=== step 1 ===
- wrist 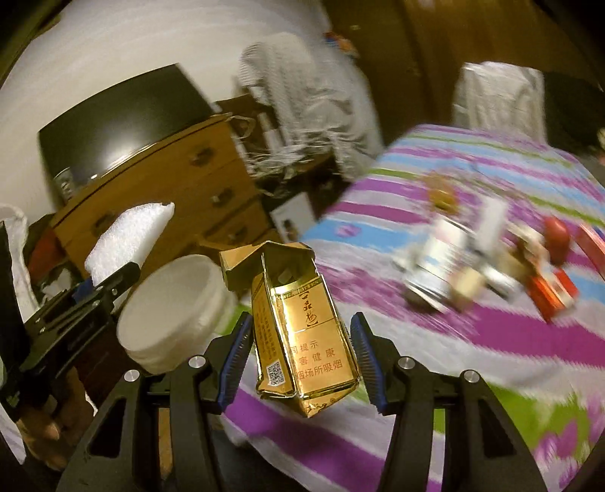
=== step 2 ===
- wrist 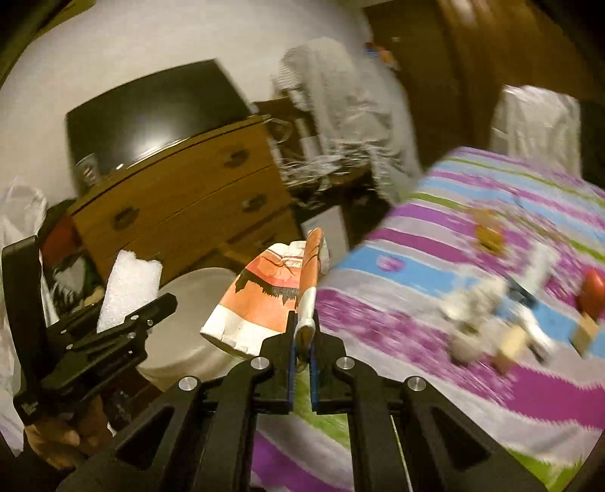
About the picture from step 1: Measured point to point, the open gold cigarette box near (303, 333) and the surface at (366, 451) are 0.146m apart.
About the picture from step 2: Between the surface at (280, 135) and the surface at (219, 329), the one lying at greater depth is the surface at (280, 135).
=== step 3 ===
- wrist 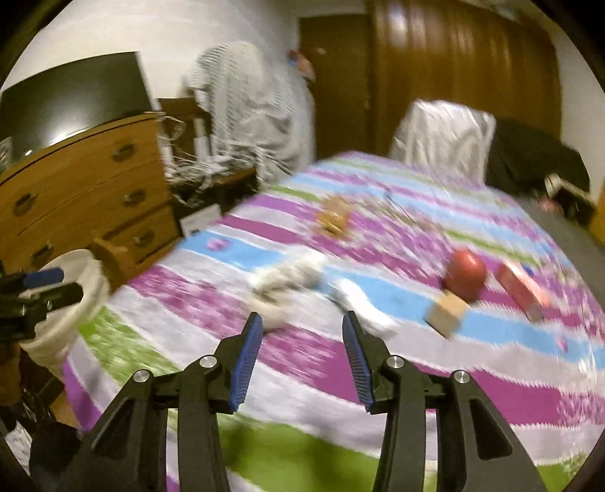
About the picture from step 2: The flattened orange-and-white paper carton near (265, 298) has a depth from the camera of 0.136m.
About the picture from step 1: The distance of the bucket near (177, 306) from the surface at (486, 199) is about 0.751m.
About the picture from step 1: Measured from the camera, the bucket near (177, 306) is 0.504m away.
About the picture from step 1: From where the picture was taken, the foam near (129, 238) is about 0.171m away.
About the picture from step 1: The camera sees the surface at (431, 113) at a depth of 1.821m.
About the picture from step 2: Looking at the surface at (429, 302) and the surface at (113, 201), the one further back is the surface at (113, 201).
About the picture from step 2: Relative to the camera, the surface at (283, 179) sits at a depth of 0.937m.
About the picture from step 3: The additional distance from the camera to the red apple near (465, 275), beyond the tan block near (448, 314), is 0.046m.
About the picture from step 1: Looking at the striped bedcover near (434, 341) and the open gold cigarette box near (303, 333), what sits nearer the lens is the open gold cigarette box.
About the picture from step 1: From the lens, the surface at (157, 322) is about 0.454m away.
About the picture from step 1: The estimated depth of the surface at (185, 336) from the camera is 0.301m.
